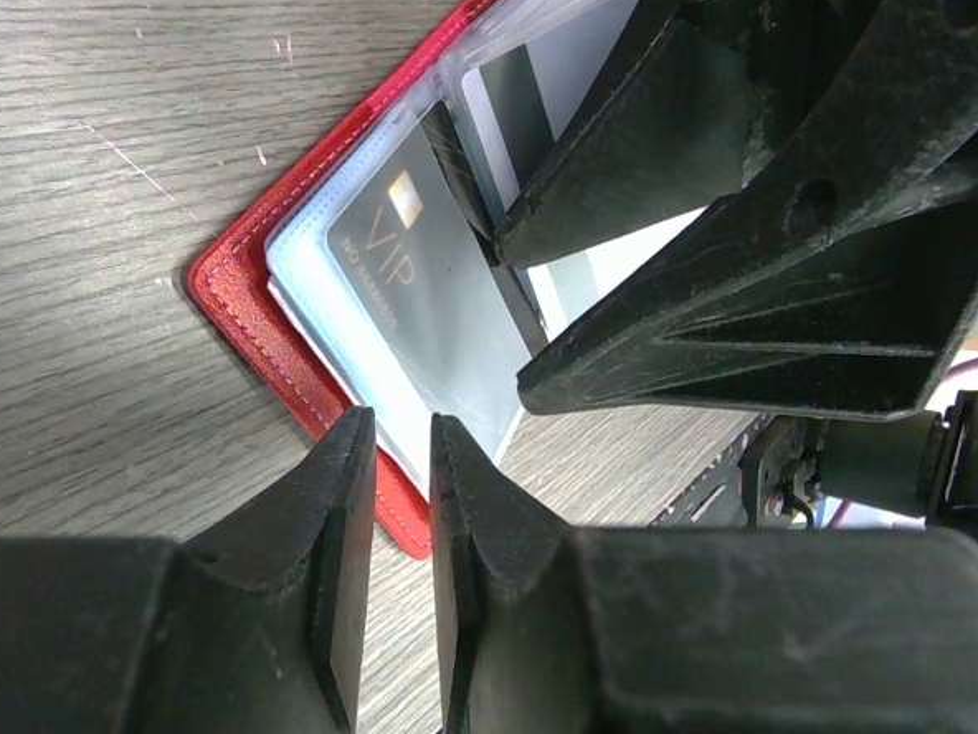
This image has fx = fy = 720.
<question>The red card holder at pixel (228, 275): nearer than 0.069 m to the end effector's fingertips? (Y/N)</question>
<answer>Y.</answer>
